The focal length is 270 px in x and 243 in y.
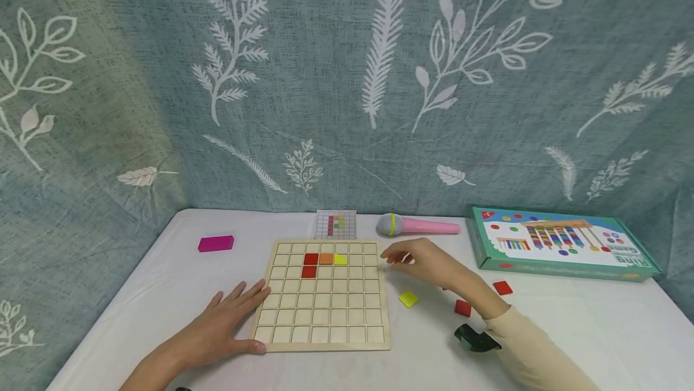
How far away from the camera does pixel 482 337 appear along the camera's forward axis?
387 millimetres

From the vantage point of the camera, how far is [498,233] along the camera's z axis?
0.537 meters

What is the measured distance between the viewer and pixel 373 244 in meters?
0.558

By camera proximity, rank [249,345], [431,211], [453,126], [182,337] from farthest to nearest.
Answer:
1. [431,211]
2. [453,126]
3. [249,345]
4. [182,337]

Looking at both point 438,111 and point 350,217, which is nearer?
point 438,111

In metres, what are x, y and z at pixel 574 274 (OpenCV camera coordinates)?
(0.410, 0.168, 0.510)

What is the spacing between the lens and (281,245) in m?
0.544

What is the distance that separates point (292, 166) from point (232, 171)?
0.402ft

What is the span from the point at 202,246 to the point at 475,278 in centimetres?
49.6

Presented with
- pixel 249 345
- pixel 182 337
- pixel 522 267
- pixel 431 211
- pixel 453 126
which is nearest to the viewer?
pixel 182 337

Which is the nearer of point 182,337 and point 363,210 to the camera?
point 182,337

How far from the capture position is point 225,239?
54.5cm

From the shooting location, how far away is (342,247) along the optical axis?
21.52 inches

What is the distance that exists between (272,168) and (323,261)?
0.730 ft

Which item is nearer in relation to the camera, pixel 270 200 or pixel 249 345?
pixel 249 345

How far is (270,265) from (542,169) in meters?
0.574

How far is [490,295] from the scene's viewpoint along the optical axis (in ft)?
1.204

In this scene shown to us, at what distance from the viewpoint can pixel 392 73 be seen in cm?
40.2

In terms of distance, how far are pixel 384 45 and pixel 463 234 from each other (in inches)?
17.30

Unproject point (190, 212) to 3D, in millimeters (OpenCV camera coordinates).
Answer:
(-379, 45, 602)

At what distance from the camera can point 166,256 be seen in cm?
51.2

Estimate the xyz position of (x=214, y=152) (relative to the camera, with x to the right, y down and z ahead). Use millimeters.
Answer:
(-269, -88, 501)

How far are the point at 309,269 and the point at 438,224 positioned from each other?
0.943 ft
